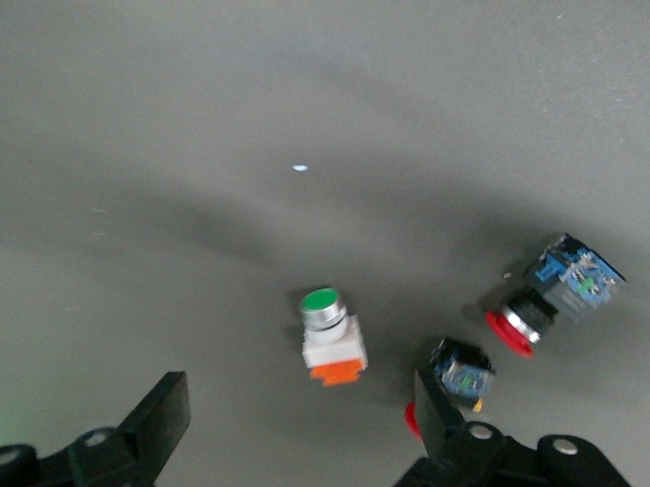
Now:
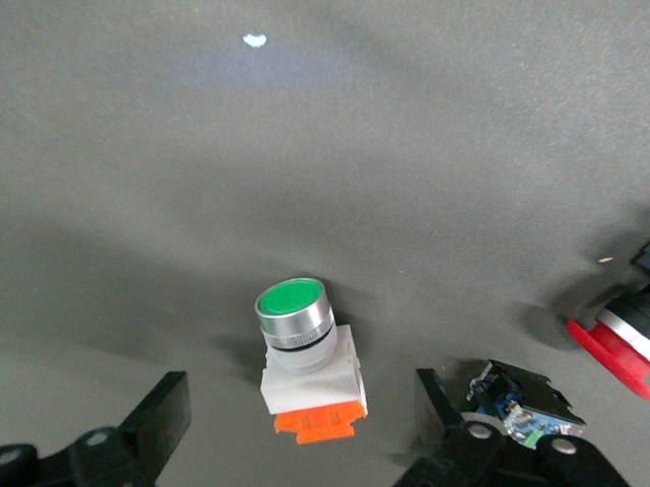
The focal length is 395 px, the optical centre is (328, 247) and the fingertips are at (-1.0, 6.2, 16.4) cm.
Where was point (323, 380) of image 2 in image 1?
[339, 347]
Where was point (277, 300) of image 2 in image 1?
[312, 303]
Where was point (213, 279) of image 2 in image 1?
[273, 291]
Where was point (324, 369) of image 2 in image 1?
[340, 340]
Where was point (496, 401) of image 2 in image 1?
[444, 360]
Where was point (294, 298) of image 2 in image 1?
[321, 301]
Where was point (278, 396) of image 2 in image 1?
[312, 357]
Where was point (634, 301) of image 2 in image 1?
[519, 301]
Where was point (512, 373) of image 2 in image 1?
[457, 345]
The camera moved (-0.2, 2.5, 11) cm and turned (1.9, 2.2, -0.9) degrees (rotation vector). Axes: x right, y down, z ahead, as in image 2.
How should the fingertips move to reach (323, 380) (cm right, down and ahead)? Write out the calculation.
In image 1: (339, 347)
Lens distortion: small
Without the rotation = (339, 347) rotated by (-1.9, -2.2, 0.9) degrees = (322, 361)
Shift in y = 361 - 380 = -19 px
Pixels from centre = 361 - 247 = 114 px
Depth = (focal length * move down - pixels from centre * move ahead) / shift = (395 * 2.5 - 114 * 11) / (-19) = (987.5 - 1254) / (-19) = -266.5 / (-19) = 14.0 cm
Right of the camera = (x - centre x) * depth / focal length = (323 - 328) * 14.0 / 395 = -0.2 cm
Down from the camera = (y - centre y) * depth / focal length = (380 - 247) * 14.0 / 395 = 4.7 cm
Offset = (right, down, depth) - fingertips = (-0.2, 4.7, 14.0) - (-1.0, 6.2, 16.4) = (0.8, -1.5, -2.4) cm
Between the fingers? maybe
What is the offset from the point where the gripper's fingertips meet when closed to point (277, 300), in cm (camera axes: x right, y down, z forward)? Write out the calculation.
In image 1: (312, 303)
Lens distortion: small
Without the rotation = (312, 303) rotated by (-1.9, -2.2, 0.9) degrees = (296, 316)
Shift in x = 296 - 277 = 19 px
Pixels from centre = 296 - 328 = -32 px
Depth = (focal length * move right - pixels from centre * move ahead) / shift = (395 * (-0.2) - (-32) * 11) / 19 = (-79 - (-352)) / 19 = 273 / 19 = 14.4 cm
Right of the camera = (x - centre x) * depth / focal length = (277 - 328) * 14.4 / 395 = -1.9 cm
Down from the camera = (y - centre y) * depth / focal length = (300 - 247) * 14.4 / 395 = 1.9 cm
Offset = (right, down, depth) - fingertips = (-1.9, 1.9, 14.4) - (-1.0, 6.2, 16.4) = (-0.9, -4.3, -2.0) cm
Between the fingers? no
